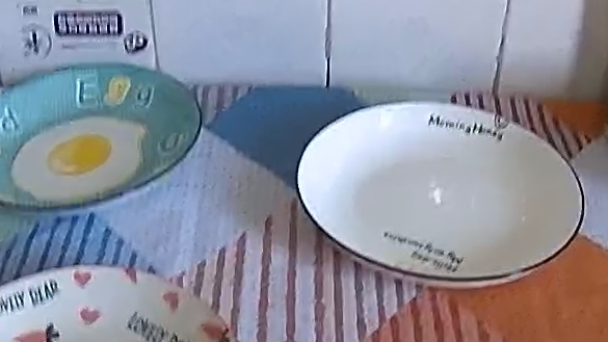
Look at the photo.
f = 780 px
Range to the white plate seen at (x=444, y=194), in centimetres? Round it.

I'd estimate 55 centimetres.

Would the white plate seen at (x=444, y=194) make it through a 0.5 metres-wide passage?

Yes

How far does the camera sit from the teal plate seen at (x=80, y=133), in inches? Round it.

Depth: 24 inches.

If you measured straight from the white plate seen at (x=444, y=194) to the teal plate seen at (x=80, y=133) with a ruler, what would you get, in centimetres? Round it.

It's about 29 centimetres.

